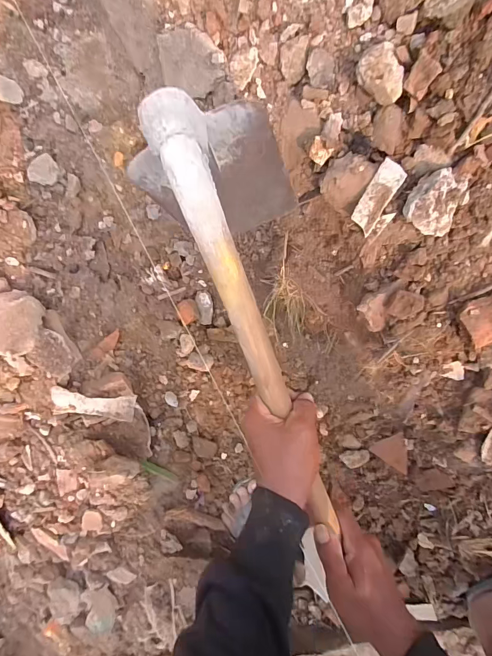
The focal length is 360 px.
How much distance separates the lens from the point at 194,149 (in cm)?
34.5

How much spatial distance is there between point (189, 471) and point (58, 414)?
0.311 metres

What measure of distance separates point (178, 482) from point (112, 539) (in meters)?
0.172

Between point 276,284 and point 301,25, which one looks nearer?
point 301,25

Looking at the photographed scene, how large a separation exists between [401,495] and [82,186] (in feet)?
3.374

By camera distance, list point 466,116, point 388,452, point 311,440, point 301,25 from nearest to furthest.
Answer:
point 311,440
point 466,116
point 301,25
point 388,452

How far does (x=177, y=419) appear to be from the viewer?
2.731 feet

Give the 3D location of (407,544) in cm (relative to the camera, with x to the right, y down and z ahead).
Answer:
(37.1, 49.9, 83.3)

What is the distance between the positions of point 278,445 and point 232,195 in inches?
13.44

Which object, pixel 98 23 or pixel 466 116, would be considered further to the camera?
pixel 98 23

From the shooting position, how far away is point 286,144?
2.092 feet

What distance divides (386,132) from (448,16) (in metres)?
0.142

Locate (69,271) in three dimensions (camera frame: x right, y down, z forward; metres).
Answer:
(-0.396, -0.126, 0.819)

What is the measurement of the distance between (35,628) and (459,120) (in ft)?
5.635

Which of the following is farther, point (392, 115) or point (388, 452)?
point (388, 452)

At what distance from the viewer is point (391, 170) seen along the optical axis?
0.544 metres

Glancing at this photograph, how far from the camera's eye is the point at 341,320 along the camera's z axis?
737 millimetres

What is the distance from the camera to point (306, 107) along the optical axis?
1.947 ft

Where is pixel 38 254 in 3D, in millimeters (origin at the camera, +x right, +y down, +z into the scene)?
(-455, -161, 801)

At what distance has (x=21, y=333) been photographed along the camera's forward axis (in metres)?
0.729

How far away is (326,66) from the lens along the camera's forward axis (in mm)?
550

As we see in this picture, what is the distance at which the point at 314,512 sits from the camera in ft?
1.280

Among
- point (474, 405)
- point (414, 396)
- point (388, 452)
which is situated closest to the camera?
point (474, 405)
